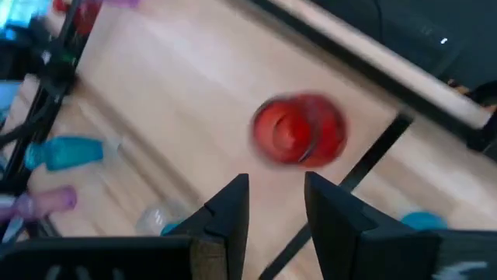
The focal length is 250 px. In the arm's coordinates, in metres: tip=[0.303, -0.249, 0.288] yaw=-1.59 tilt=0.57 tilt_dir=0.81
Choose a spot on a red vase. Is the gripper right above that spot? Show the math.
Red vase: at (299, 131)
Where the gripper would land: (329, 161)
Error right in the picture ≈ -0.004 m
Error up in the picture ≈ 0.024 m
Picture right, in the arm's axes = (cos(yaw), sin(yaw)) = (cos(-1.59), sin(-1.59)) = (-0.019, -1.000)
Picture up, in the arm's axes = (-sin(yaw), cos(yaw)) = (1.000, -0.019)
Move = error right * picture right + error up * picture up = -0.004 * (-0.019, -1.000) + 0.024 * (1.000, -0.019) = (0.024, 0.004) m
New position = tip + move = (0.303, -0.249) + (0.024, 0.004) = (0.327, -0.245) m
Distance to move = sqrt(0.024^2 + 0.004^2) = 0.024 m
Lined up (within 0.02 m)? 0.024 >= 0.02, so no
